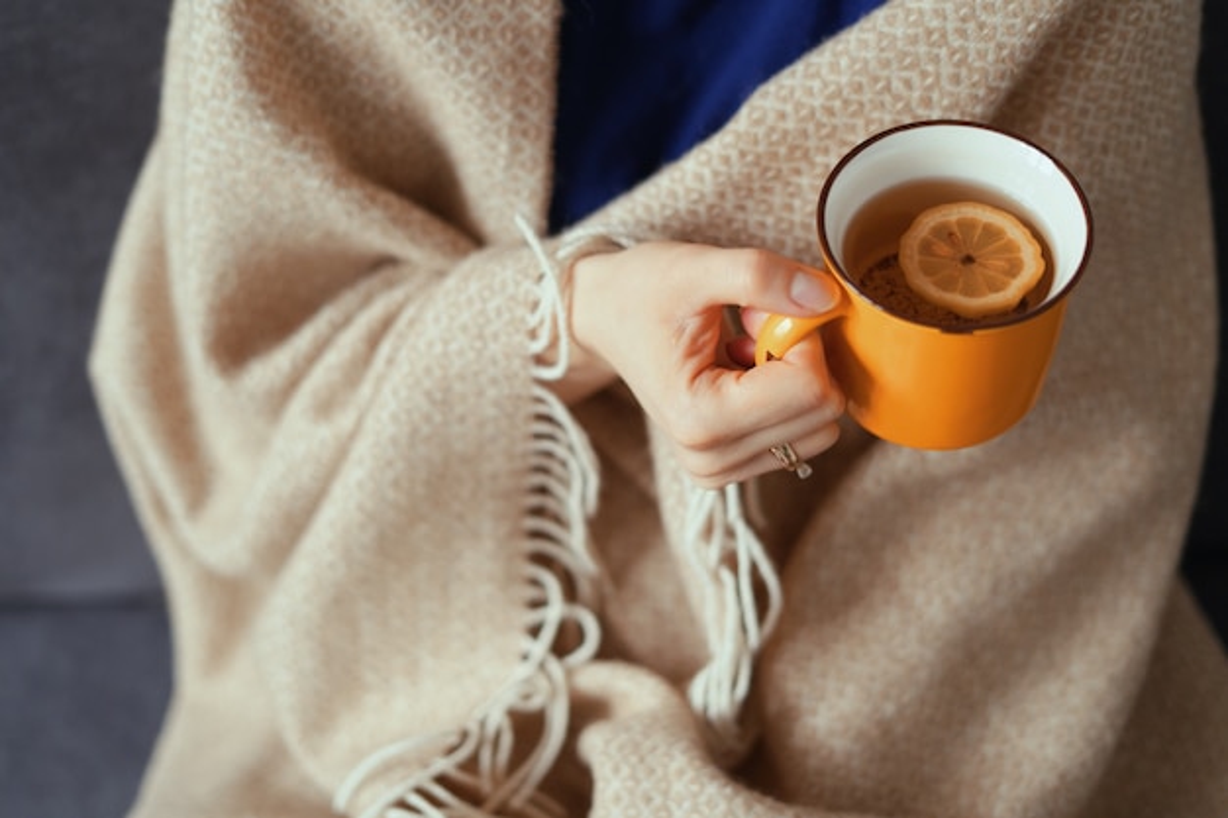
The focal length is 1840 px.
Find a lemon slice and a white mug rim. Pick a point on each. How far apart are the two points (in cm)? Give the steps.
Lemon slice: at (972, 259), depth: about 59.3 cm
White mug rim: at (973, 126), depth: about 59.6 cm
Offset across the image: about 4.3 cm
Depth offset = 59.6 - 59.3 = 0.3 cm
Total distance = sqrt(offset across the image^2 + depth offset^2) = sqrt(4.3^2 + 0.3^2) = 4.3 cm
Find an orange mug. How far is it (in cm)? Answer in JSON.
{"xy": [932, 356], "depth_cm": 56.7}
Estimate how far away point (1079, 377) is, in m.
0.734
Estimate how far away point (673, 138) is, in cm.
76.0
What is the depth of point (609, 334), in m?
0.679
